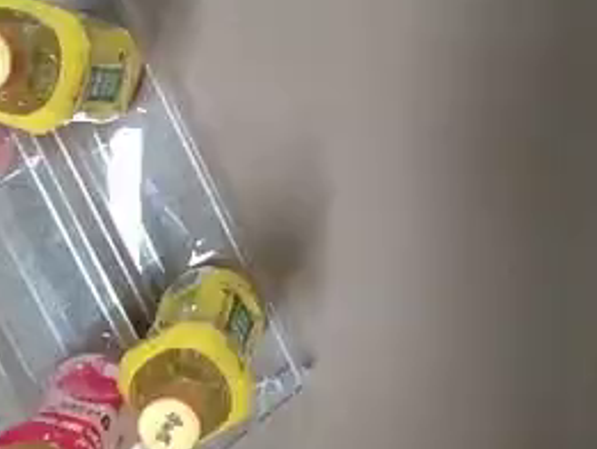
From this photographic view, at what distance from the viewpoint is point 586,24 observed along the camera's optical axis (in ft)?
1.91

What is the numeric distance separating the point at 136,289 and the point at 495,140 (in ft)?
0.86

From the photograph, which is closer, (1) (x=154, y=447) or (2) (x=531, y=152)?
(1) (x=154, y=447)

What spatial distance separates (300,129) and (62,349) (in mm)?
226

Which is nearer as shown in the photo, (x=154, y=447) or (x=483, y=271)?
(x=154, y=447)

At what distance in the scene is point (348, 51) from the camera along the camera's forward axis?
588 mm

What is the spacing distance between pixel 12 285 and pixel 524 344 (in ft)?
1.17

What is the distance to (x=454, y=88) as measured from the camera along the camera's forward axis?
0.59 meters

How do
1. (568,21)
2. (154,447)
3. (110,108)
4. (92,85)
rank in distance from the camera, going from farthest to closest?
(568,21) > (110,108) > (92,85) > (154,447)

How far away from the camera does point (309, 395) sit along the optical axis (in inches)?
24.47

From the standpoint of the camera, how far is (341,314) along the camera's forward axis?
0.61m

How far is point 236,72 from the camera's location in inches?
23.26

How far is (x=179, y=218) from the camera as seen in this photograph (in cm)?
60.5

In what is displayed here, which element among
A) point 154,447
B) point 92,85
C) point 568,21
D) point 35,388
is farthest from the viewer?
point 35,388

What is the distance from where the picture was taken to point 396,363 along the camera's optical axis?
0.62 meters

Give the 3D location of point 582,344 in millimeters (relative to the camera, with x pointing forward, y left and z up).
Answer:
(614, -196, -83)

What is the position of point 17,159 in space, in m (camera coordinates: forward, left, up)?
(0.594, 0.189, 0.044)

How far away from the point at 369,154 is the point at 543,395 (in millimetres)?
208

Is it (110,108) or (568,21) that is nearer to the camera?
(110,108)

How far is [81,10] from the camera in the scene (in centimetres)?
58.2

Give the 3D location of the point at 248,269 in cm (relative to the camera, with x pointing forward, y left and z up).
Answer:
(61.0, 3.5, -3.1)

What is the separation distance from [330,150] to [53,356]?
241mm

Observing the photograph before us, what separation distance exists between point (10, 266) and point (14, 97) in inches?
9.35
